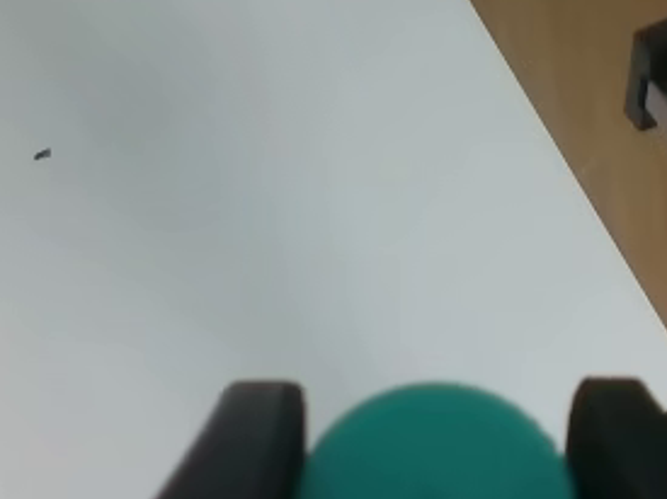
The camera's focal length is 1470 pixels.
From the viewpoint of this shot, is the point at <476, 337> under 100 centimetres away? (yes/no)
yes

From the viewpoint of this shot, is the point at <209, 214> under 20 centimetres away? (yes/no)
no

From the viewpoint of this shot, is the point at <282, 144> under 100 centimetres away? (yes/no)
yes

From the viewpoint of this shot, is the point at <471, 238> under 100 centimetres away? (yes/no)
yes

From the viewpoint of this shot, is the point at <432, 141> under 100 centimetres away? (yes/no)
yes

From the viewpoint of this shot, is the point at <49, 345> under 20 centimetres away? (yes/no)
no

